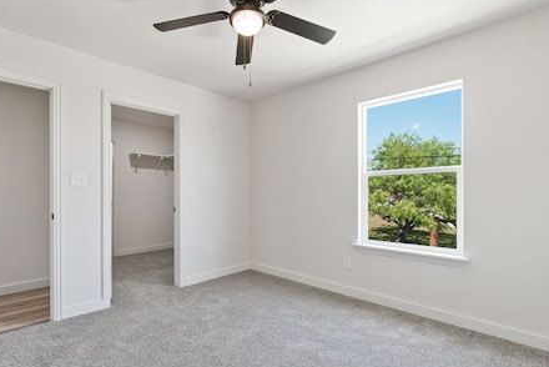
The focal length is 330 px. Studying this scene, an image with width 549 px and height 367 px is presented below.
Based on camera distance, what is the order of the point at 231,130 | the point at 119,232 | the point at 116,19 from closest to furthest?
1. the point at 116,19
2. the point at 231,130
3. the point at 119,232

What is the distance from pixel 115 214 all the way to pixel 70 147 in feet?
9.42

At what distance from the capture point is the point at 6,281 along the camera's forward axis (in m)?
3.26

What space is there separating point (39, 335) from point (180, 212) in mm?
1795

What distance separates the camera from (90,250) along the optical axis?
2.88 meters

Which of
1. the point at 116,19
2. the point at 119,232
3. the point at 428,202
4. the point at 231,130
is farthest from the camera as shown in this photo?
the point at 119,232

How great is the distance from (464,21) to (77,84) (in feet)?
10.7

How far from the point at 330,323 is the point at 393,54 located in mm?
2517

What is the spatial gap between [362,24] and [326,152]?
1475 mm

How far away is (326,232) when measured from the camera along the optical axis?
149 inches

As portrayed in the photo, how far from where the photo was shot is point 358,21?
2582mm

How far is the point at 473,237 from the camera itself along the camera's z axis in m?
2.80

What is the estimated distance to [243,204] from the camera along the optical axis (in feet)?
15.0

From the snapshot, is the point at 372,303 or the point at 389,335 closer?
the point at 389,335

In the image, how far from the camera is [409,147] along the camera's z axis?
129 inches

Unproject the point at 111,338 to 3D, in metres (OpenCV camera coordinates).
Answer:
(-1.25, 1.18, 2.32)

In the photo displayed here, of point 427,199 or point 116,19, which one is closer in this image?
point 116,19

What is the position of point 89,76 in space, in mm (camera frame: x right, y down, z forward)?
(-1752, -1000, 2922)

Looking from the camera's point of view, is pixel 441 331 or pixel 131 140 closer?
pixel 441 331

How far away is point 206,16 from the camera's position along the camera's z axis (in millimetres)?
1888

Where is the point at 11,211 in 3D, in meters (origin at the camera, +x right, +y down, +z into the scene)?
(-2.93, 0.31, 3.33)

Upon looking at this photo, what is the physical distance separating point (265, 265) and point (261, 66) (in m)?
2.53

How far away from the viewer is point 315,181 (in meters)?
3.90
